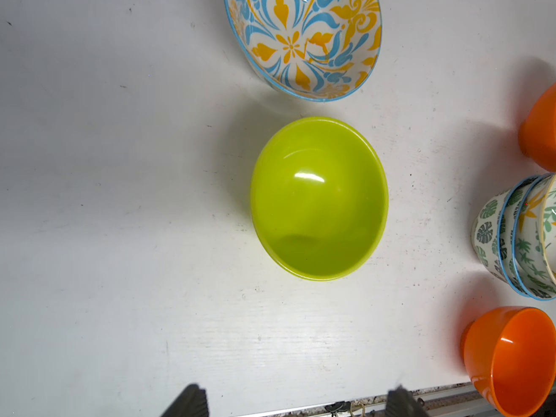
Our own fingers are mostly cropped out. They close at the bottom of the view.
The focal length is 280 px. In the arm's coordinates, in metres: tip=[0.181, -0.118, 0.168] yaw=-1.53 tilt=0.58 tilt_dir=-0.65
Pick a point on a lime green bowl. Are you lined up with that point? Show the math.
Lime green bowl: at (319, 192)
Where the gripper would land: (229, 296)
Gap right in the image ≈ 0.077 m
Gap up in the image ≈ 0.084 m
Image right, in the arm's axes = (cos(yaw), sin(yaw)) = (cos(-1.53), sin(-1.53)) = (0.041, -0.999)
Image up, in the arm's axes = (-sin(yaw), cos(yaw)) = (0.999, 0.041)
Move = gap right * image right + gap up * image up = 0.077 * (0.041, -0.999) + 0.084 * (0.999, 0.041) = (0.087, -0.073) m
Target = tip + move = (0.181, -0.118) + (0.087, -0.073) = (0.268, -0.191) m
Length of the move = sqrt(0.087^2 + (-0.073)^2) = 0.114 m
Lined up (within 0.02 m)? 0.114 >= 0.02, so no
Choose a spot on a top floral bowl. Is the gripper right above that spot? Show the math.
Top floral bowl: at (308, 35)
Where the gripper would land: (229, 296)
Gap right in the image ≈ 0.071 m
Gap up in the image ≈ 0.214 m
Image right, in the arm's axes = (cos(yaw), sin(yaw)) = (cos(-1.53), sin(-1.53)) = (0.041, -0.999)
Image up, in the arm's axes = (-sin(yaw), cos(yaw)) = (0.999, 0.041)
Move = gap right * image right + gap up * image up = 0.071 * (0.041, -0.999) + 0.214 * (0.999, 0.041) = (0.217, -0.062) m
Target = tip + move = (0.181, -0.118) + (0.217, -0.062) = (0.398, -0.180) m
Length of the move = sqrt(0.217^2 + (-0.062)^2) = 0.226 m
Lined up (within 0.02 m)? 0.226 >= 0.02, so no
